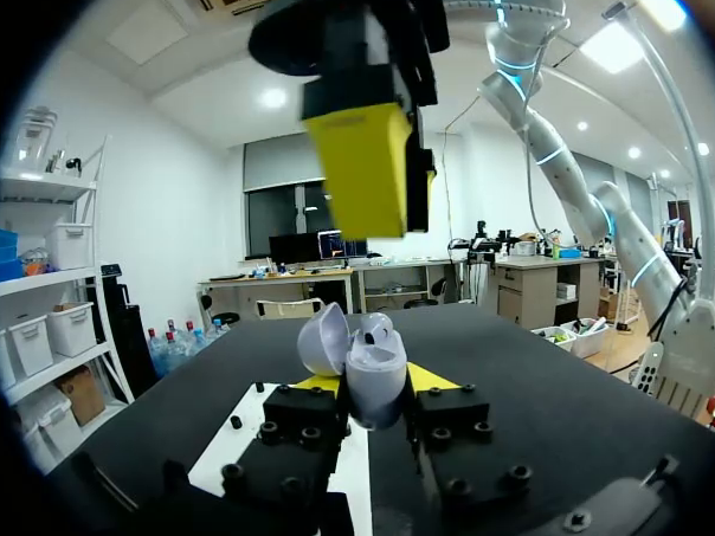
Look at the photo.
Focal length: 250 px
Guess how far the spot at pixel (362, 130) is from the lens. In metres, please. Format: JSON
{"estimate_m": 0.06}
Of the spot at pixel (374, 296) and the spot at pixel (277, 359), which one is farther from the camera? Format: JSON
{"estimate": "spot at pixel (374, 296)"}
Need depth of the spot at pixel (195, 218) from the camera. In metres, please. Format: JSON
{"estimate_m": 2.34}
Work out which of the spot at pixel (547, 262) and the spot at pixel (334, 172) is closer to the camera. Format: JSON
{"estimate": "spot at pixel (334, 172)"}
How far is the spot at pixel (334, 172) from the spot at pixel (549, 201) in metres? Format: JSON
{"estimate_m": 3.83}
